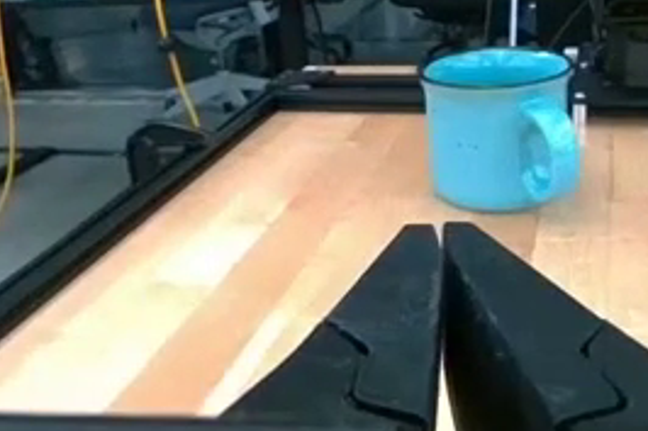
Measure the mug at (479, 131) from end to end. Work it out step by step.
Real size ≈ 9.7 cm
Endpoints: (430, 136), (570, 123)
Size in the image = √((570 - 430)² + (136 - 123)²) = 141 px
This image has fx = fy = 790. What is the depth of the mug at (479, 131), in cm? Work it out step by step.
Distance = focal length × real size / size in the image = 790 × 9.7 / 141 = 54.3 cm
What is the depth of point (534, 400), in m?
0.066
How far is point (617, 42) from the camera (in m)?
0.718
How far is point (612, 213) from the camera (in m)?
0.546
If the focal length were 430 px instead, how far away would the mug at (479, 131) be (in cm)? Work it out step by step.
Distance = focal length × real size / size in the image = 430 × 9.7 / 141 = 29.6 cm
